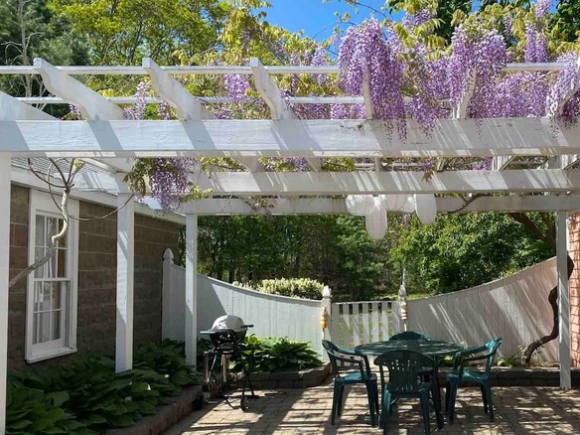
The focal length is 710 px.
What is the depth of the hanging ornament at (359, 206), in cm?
698.8
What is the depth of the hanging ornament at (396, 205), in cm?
724.6
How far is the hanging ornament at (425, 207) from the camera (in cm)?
701.2
